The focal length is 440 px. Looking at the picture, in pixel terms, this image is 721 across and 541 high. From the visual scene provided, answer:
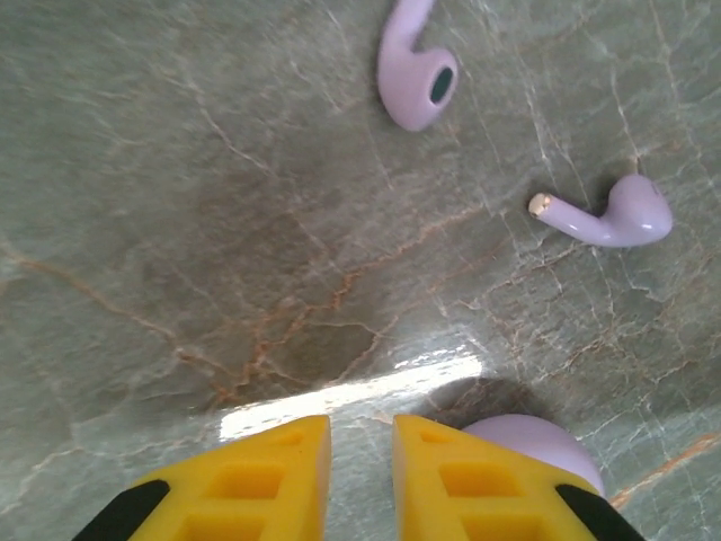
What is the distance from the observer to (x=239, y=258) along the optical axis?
95 millimetres

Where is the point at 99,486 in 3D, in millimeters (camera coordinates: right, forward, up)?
(-59, 102, -50)

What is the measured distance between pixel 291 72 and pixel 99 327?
0.216 feet

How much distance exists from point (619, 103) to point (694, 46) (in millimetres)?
22

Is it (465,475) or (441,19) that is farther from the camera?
(441,19)

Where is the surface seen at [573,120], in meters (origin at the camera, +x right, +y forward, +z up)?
(0.051, 0.102, 0.035)

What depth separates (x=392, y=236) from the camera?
101 mm

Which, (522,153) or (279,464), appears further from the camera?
(522,153)

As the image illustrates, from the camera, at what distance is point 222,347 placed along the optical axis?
0.099m

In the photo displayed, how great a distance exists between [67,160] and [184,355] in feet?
0.149

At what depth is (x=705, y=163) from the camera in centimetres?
11.3

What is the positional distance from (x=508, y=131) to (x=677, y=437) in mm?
112

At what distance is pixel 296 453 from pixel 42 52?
83mm

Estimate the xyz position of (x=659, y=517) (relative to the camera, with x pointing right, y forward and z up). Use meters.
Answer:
(0.099, 0.144, -0.080)

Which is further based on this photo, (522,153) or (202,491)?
(522,153)

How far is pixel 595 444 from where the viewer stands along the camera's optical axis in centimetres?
13.0

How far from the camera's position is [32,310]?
3.51 inches

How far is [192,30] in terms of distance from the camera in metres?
0.082

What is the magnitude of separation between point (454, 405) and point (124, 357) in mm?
80

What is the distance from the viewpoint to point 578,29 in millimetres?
97

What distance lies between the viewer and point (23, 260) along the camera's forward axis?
8.7 centimetres
